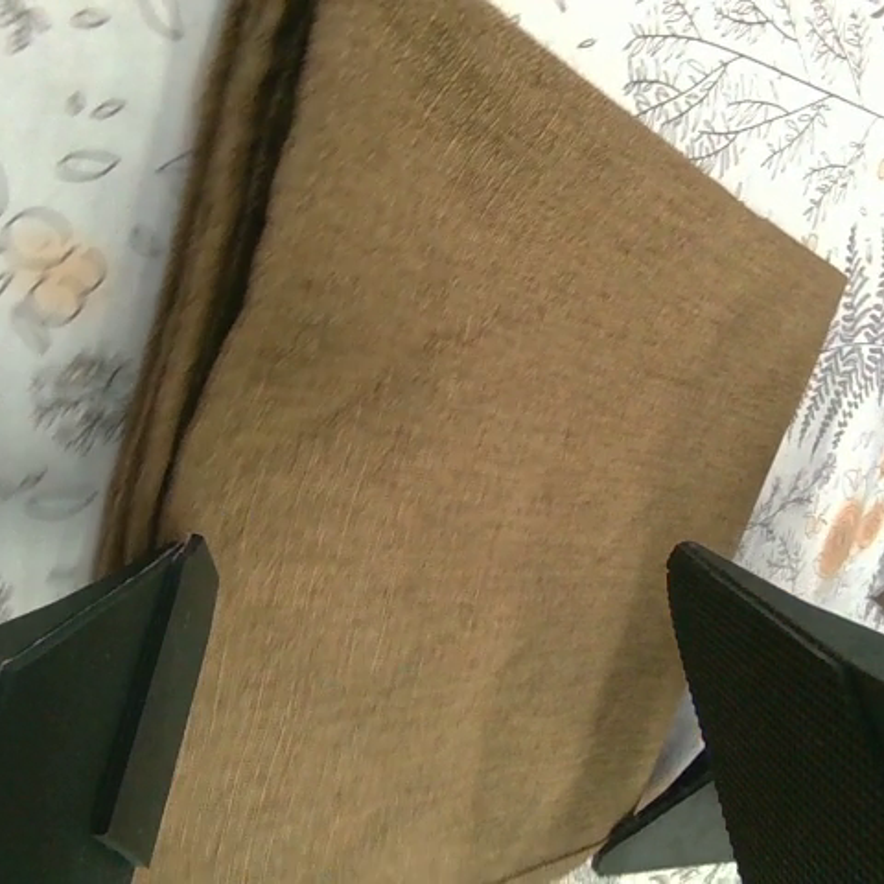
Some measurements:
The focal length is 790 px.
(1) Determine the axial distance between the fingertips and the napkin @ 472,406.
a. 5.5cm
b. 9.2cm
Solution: a
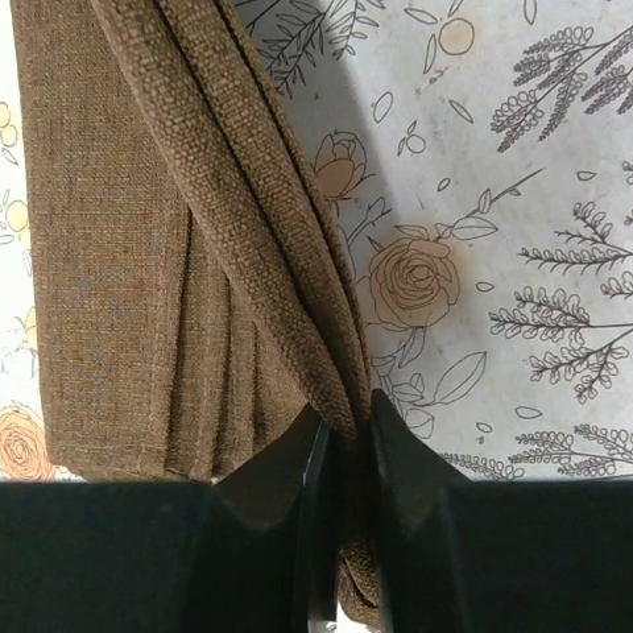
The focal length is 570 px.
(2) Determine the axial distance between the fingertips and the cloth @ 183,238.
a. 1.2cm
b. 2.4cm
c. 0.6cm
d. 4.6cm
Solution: d
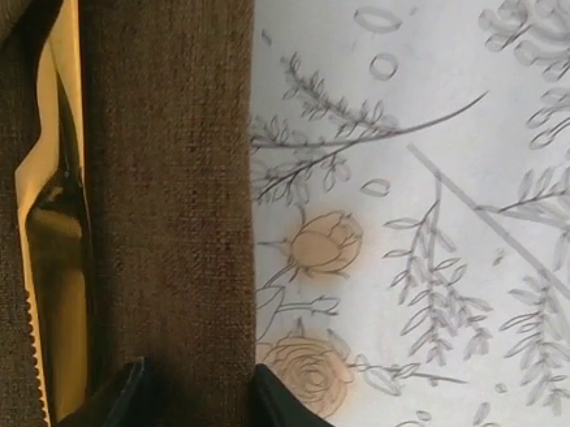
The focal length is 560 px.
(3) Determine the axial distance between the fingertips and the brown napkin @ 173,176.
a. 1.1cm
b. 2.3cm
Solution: b
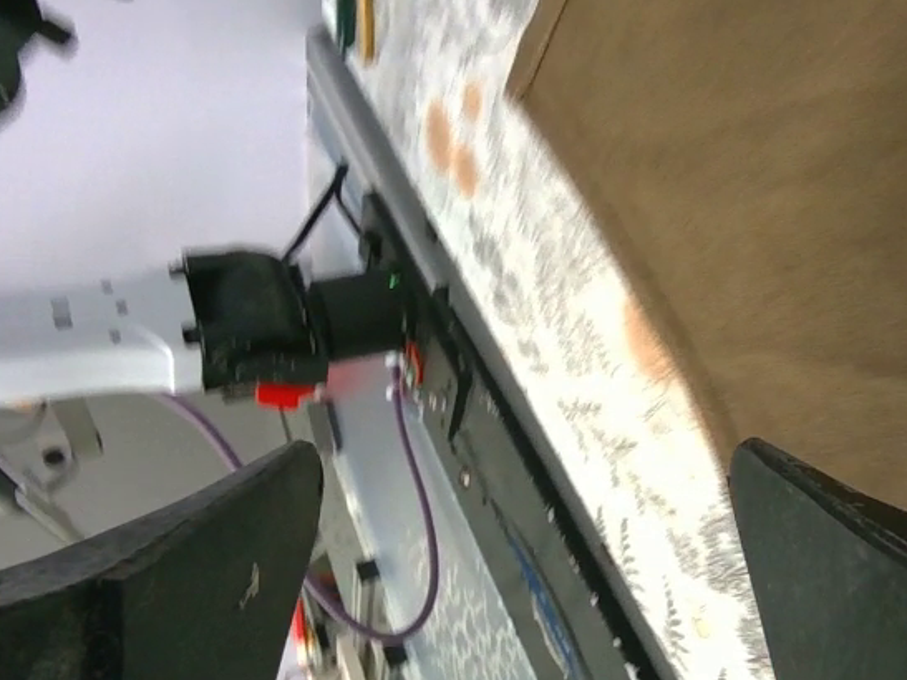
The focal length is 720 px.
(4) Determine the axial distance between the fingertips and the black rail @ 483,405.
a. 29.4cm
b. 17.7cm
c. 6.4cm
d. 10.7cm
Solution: b
